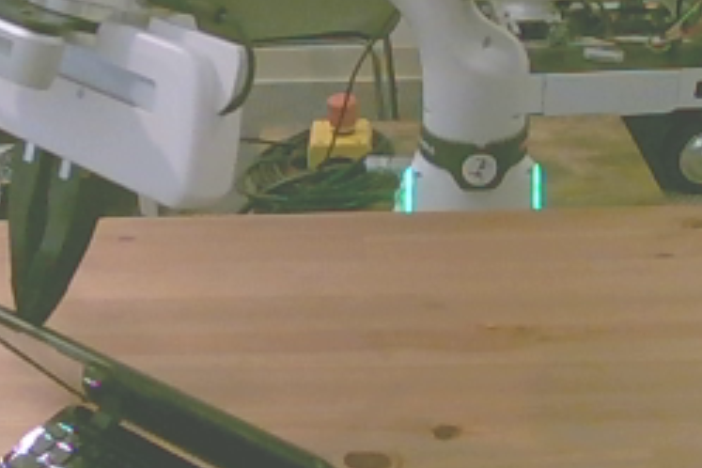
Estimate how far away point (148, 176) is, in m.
0.519
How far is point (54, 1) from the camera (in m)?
0.522
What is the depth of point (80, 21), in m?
0.525
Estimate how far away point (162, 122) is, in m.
0.510
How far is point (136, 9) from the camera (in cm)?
52.0
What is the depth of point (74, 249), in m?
0.591
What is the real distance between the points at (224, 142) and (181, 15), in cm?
6.1
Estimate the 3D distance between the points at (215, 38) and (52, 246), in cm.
14.8
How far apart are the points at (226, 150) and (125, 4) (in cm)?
8.2
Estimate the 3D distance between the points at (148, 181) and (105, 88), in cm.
5.1
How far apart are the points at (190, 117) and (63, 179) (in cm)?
9.7
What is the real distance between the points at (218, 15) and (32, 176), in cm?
14.3
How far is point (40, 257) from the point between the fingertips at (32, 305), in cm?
3.7
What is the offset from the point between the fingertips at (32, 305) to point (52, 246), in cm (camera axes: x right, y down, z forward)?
1.8, -3.1, -3.0
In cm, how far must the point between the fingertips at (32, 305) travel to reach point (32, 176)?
7.4
